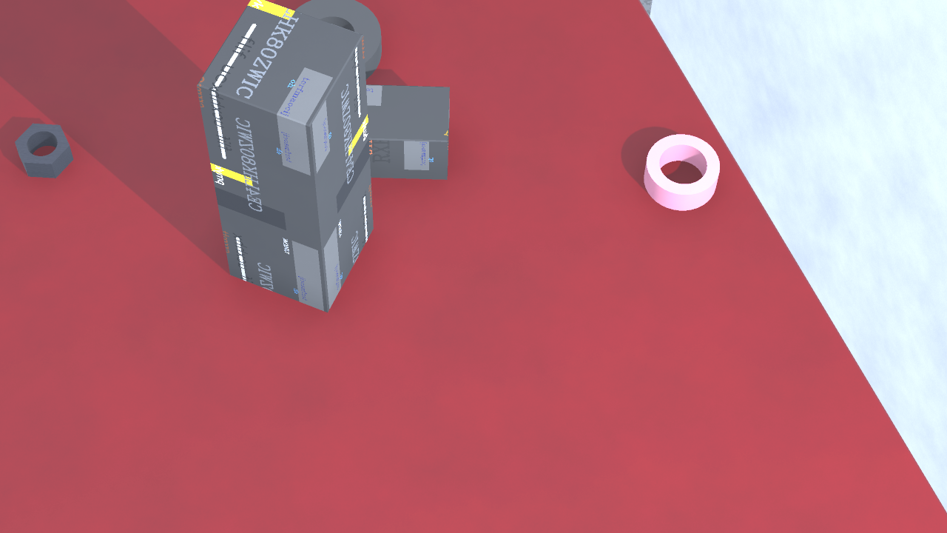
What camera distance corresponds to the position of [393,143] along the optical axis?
123.9cm

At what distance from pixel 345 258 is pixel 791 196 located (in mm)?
503

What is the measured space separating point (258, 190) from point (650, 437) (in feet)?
0.943

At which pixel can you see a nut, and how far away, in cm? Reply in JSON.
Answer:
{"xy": [39, 140], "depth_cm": 127.6}

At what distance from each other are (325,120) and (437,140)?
0.593 feet

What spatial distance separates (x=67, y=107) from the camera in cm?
130.0

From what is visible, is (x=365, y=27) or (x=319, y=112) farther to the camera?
(x=365, y=27)

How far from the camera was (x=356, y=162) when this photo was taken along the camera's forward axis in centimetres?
115.6

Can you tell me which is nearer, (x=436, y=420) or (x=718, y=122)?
(x=436, y=420)

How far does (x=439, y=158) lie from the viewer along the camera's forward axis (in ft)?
4.109

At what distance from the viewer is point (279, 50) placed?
3.508 ft

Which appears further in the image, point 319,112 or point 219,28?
point 219,28

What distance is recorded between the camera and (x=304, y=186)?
109.9 cm

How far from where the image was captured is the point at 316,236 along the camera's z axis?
1.142 metres

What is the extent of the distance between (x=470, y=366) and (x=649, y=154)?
0.638 ft

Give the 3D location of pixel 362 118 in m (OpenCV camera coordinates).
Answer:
(-0.067, -0.089, 1.136)

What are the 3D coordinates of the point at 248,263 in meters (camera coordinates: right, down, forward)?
(-0.144, -0.002, 1.208)

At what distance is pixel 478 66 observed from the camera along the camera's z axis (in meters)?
1.325
